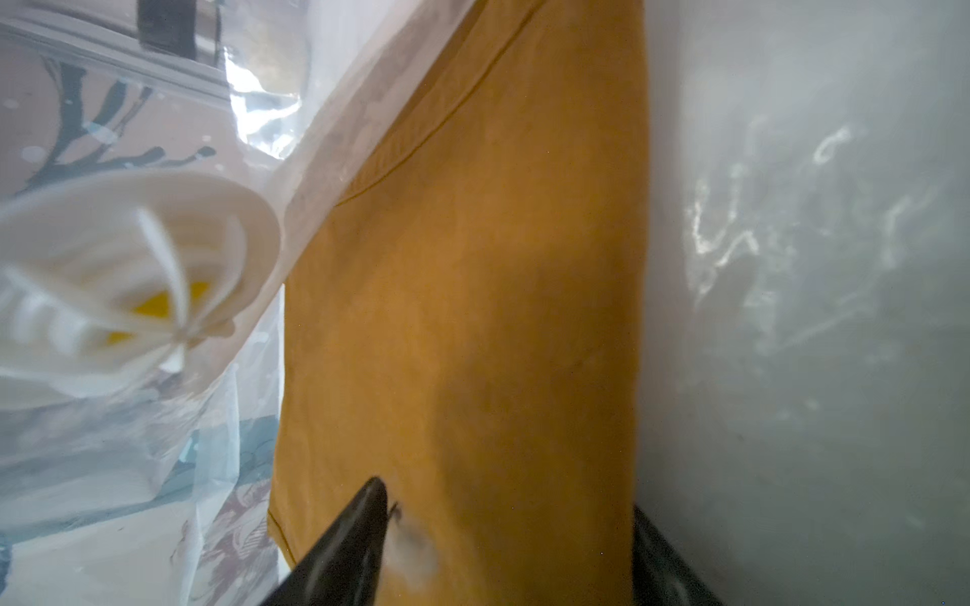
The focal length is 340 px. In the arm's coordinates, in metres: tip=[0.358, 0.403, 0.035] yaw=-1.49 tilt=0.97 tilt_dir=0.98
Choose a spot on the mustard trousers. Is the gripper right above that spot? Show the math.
Mustard trousers: at (472, 314)
Going straight down, the gripper lands at: (551, 467)
Gap right in the image ≈ -0.011 m
Gap up in the image ≈ 0.047 m
Image right, in the arm's axes = (cos(yaw), sin(yaw)) = (cos(-1.49), sin(-1.49)) = (0.081, -0.997)
Image up, in the arm's axes = (-sin(yaw), cos(yaw)) = (0.997, 0.081)
Move = gap right × image right + gap up × image up = -0.011 × (0.081, -0.997) + 0.047 × (0.997, 0.081) = (0.046, 0.015) m
Target = tip + move = (0.358, 0.403) + (0.046, 0.015) = (0.404, 0.418) m
Distance to move = √(0.046² + 0.015²) = 0.048 m
Lined up (within 0.02 m)? 0.048 ≥ 0.02, so no
